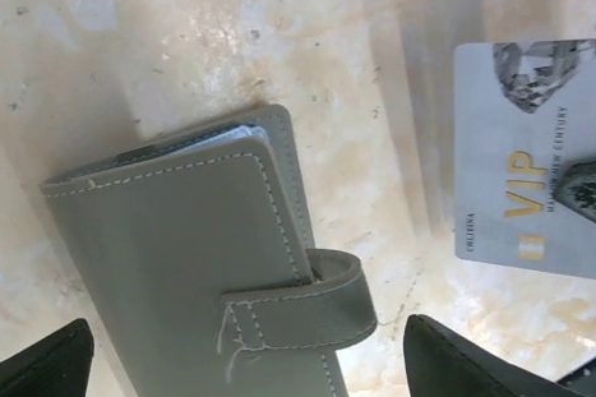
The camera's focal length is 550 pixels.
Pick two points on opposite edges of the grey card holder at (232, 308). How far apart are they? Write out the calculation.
Physical size ≈ 7.8 cm
Edge pixels: (118, 353), (335, 251)
Size in pixels = sqrt((335 - 118)^2 + (353 - 251)^2) = 240 px
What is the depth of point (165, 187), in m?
0.140
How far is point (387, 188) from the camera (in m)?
0.218
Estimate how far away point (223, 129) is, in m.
0.181
